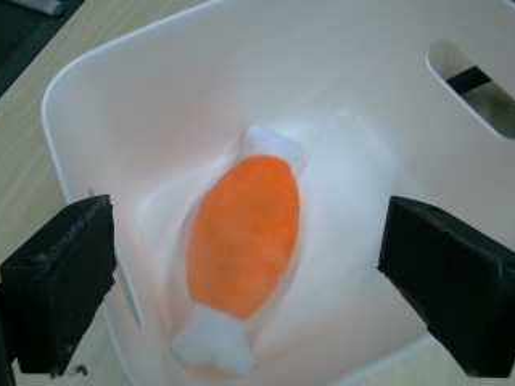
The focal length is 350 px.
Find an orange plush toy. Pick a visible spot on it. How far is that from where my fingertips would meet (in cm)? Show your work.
Where the fingertips would meet: pixel (247, 216), depth ≈ 11.4 cm
Orange plush toy: pixel (230, 285), depth ≈ 24.2 cm
Ahead = object depth - fingertip depth = 24.2 - 11.4 = 12.8 cm
Right of the fingertips ≈ 0.0 cm
Down from the fingertips ≈ 5.6 cm
Total distance = √(ahead² + right² + down²) = √(12.8² + 0.0² + 5.6²) = 14.0 cm
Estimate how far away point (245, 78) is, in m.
0.26
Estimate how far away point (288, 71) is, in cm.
27.5
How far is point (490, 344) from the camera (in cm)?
6.6
